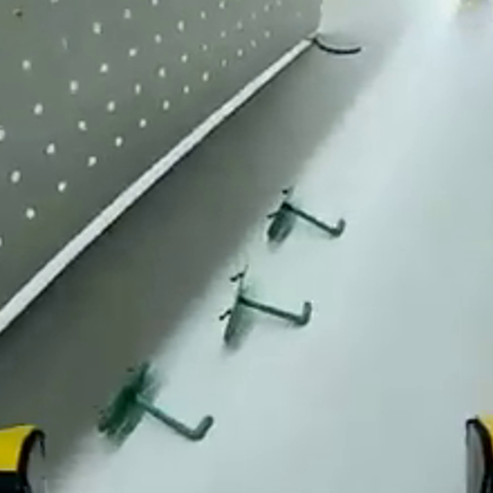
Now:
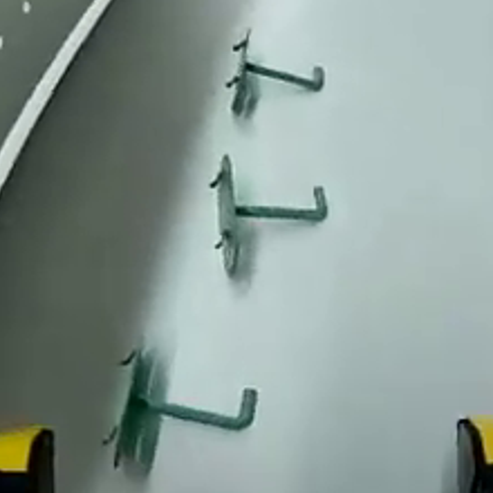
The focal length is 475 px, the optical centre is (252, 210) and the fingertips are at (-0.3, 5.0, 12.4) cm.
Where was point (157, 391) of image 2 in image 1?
[148, 396]
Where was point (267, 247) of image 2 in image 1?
[257, 332]
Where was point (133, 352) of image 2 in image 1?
[139, 366]
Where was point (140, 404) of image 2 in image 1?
[133, 399]
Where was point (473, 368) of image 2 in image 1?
[388, 452]
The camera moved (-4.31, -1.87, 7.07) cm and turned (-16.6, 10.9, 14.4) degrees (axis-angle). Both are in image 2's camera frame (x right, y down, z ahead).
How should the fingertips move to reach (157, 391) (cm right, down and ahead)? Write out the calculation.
In image 1: (148, 396)
Lens distortion: too large to triangulate
Depth ≈ 15.3 cm
Right of the camera ≈ -3.3 cm
Down from the camera ≈ 6.2 cm
Offset = (right, down, depth) - fingertips = (-3.3, 6.2, 15.3) - (-0.3, 5.0, 12.4) = (-3.0, 1.2, 2.9) cm
Would the fingertips close on that exact spot? no
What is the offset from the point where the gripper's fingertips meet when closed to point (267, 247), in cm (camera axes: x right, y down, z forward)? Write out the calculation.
In image 1: (257, 332)
Lens distortion: small
Without the rotation = (257, 332) rotated by (16.6, -10.9, -14.4) degrees = (180, 200)
Disparity in x = 180 - 267 = -87 px
Pixels from centre = 180 - 252 = -72 px
Depth = (focal length * move right - pixels from centre * move ahead) / disparity = (475 * (-4.31) - (-72) * 7.07) / (-87) = (-2047.25 - (-509.04)) / (-87) = -1538.21 / (-87) = 17.7 cm
Right of the camera = (x - centre x) * depth / focal length = (267 - 252) * 17.7 / 475 = 0.6 cm
Down from the camera = (y - centre y) * depth / focal length = (247 - 210) * 17.7 / 475 = 1.4 cm
Offset = (right, down, depth) - fingertips = (0.6, 1.4, 17.7) - (-0.3, 5.0, 12.4) = (0.9, -3.6, 5.3) cm
Would the fingertips close on that exact spot? no
